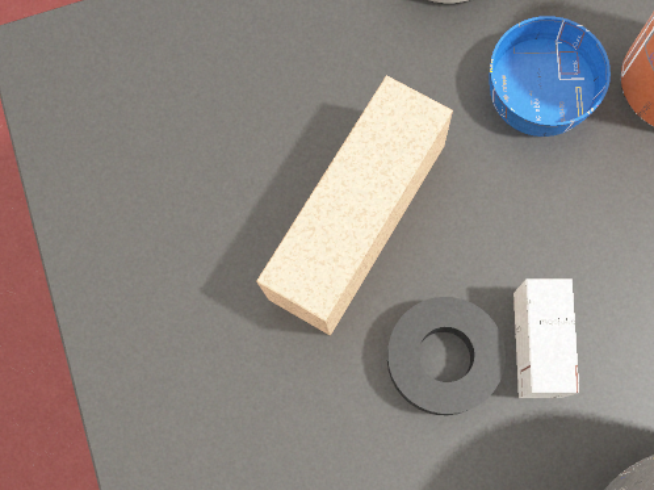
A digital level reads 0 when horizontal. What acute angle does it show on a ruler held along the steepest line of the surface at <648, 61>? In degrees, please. 90 deg
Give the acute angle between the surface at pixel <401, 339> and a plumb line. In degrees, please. 90 deg
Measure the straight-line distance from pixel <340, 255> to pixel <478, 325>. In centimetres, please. 9.1 cm
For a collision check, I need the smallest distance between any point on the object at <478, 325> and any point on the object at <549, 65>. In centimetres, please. 11.7 cm
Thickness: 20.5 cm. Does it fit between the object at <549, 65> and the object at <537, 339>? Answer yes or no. no
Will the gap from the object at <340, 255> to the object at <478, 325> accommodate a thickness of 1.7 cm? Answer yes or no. yes
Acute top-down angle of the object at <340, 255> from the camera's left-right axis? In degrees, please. 59 deg
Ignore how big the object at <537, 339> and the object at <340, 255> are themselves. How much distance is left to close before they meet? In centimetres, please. 8.3 cm
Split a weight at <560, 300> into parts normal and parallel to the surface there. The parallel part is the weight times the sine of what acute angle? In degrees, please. 0 deg
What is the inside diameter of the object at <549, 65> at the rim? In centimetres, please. 7.0 cm
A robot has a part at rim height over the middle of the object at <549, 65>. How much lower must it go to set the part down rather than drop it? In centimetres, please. 1.9 cm
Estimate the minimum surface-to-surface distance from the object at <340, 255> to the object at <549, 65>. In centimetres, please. 3.8 cm
